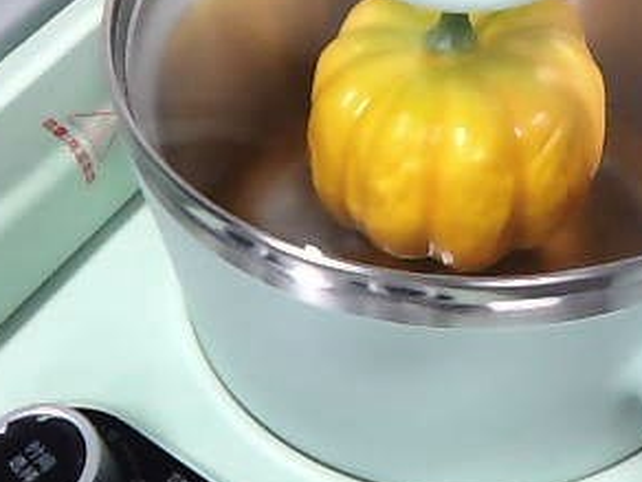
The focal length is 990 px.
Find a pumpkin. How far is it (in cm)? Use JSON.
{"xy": [454, 122], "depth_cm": 24.4}
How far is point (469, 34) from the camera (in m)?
0.256
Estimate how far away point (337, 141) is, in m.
0.260
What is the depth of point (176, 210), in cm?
19.8
